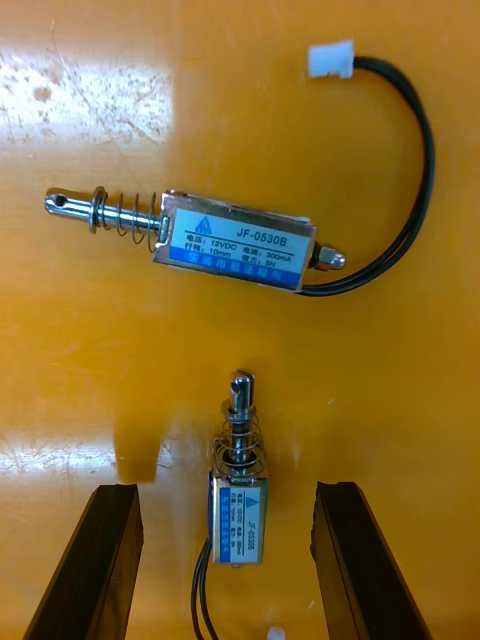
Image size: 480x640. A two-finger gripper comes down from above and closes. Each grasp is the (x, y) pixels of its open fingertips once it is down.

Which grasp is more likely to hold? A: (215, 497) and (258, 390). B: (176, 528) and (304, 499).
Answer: B

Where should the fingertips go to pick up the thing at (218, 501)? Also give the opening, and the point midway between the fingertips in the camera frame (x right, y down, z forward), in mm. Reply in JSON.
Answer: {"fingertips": [[168, 458], [301, 458]], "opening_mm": 36, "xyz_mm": [1, 40, 105]}

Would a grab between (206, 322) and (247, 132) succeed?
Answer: Yes

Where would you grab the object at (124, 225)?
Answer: [[206, 312], [255, 143]]

